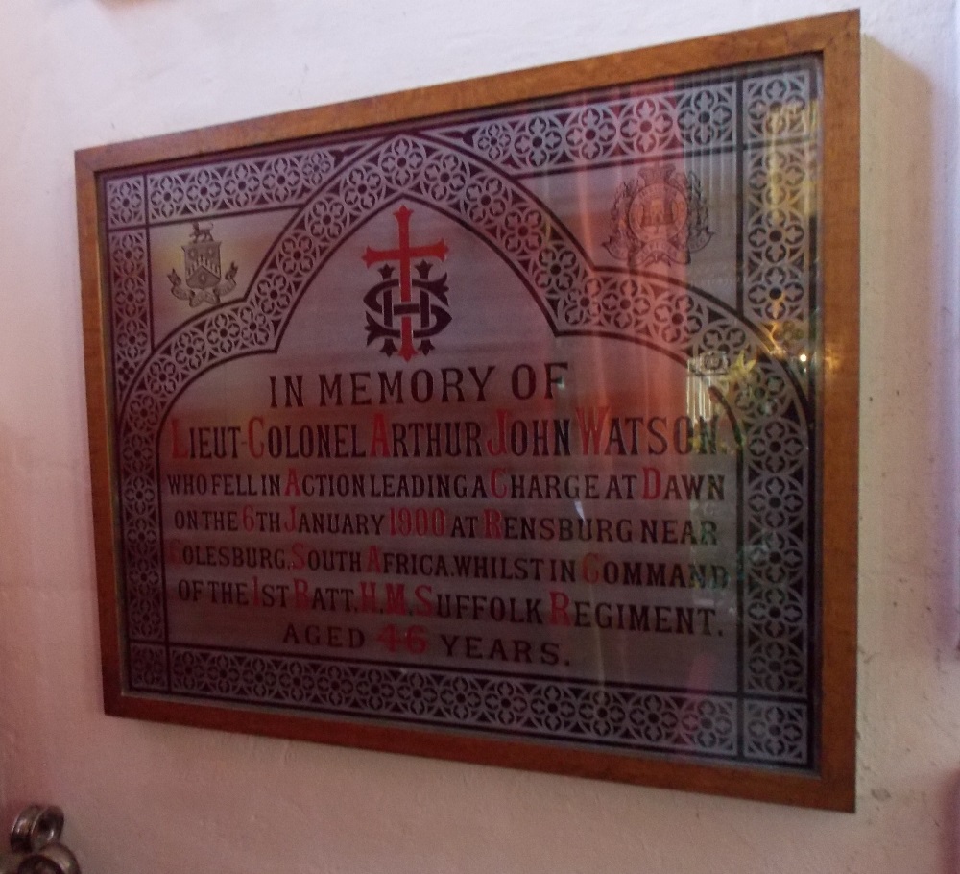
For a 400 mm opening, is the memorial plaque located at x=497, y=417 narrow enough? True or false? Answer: False
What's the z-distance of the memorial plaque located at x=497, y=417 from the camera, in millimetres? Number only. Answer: 1038
